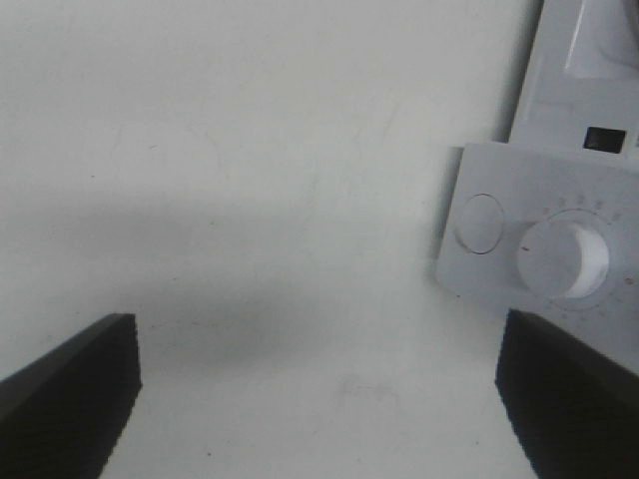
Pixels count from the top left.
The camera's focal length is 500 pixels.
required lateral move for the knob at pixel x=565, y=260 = Right.
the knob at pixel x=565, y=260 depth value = 22.6 centimetres.
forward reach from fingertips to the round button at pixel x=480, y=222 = 17.2 centimetres.
